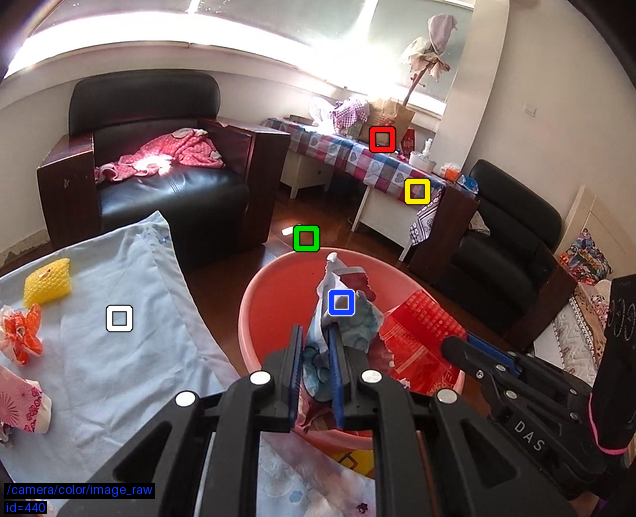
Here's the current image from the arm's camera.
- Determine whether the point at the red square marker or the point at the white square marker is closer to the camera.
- the point at the white square marker
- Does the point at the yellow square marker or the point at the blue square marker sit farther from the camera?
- the point at the yellow square marker
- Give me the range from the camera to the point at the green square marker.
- approx. 4.3 feet
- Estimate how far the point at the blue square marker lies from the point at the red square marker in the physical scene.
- approx. 5.5 feet
